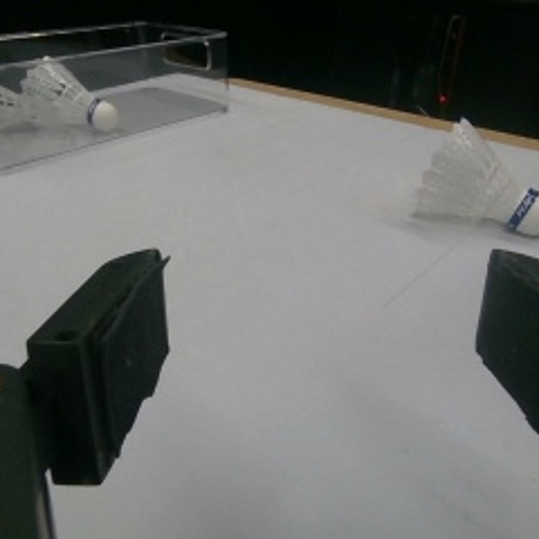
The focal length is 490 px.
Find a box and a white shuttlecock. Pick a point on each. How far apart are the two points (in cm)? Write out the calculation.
Box: at (28, 95), depth ≈ 36.8 cm
White shuttlecock: at (61, 104), depth ≈ 39.0 cm
Difference across the image ≈ 1.6 cm
Depth difference = 39.0 − 36.8 = 2.2 cm
Straight-line distance = √(difference across the image² + depth difference²) = √(1.6² + 2.2²) = 2.7 cm
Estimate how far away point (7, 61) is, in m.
0.48
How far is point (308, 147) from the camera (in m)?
0.43
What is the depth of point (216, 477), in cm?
16.0
